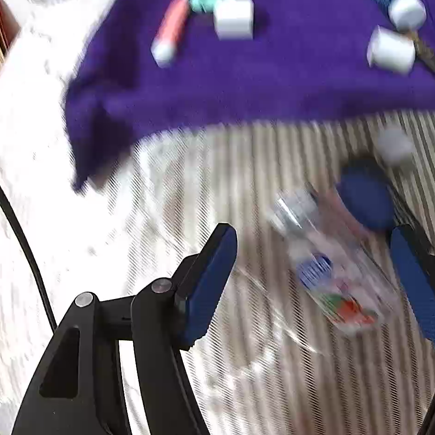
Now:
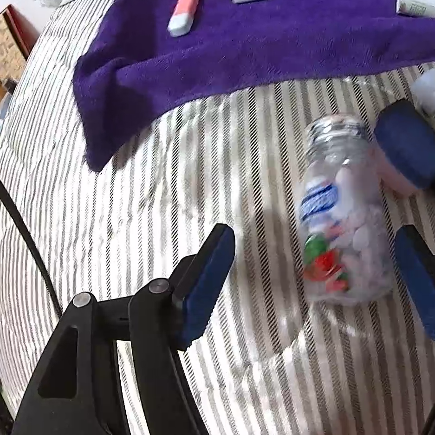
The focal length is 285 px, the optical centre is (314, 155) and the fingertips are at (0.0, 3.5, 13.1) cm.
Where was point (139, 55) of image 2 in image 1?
[123, 81]
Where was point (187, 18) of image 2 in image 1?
[171, 48]
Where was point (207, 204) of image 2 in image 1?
[185, 233]
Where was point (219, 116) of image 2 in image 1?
[196, 150]
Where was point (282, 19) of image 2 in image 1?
[262, 60]
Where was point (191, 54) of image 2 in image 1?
[173, 91]
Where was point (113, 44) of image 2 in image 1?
[99, 69]
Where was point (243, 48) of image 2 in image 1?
[222, 90]
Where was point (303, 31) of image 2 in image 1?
[280, 77]
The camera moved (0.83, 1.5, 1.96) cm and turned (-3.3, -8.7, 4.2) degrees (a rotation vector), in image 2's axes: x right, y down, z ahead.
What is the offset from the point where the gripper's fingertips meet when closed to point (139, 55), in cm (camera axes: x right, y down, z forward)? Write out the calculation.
In image 1: (123, 81)
Lens distortion: too large to triangulate
Depth by eye ≈ 16.8 cm
Right of the camera ≈ -12.5 cm
Down from the camera ≈ -7.2 cm
From the fingertips = (right, down, depth) − fingertips = (-12.5, -7.2, 16.8) − (0.0, 3.5, 13.1) = (-12.5, -10.7, 3.7) cm
Between the fingers? no
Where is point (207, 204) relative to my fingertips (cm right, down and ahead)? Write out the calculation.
In image 1: (185, 233)
Lens distortion: too large to triangulate
Depth by eye ≈ 14.2 cm
Right of the camera ≈ -5.7 cm
Down from the camera ≈ 2.6 cm
From the fingertips = (right, down, depth) − fingertips = (-5.7, 2.6, 14.2) − (0.0, 3.5, 13.1) = (-5.7, -0.9, 1.1) cm
Between the fingers? no
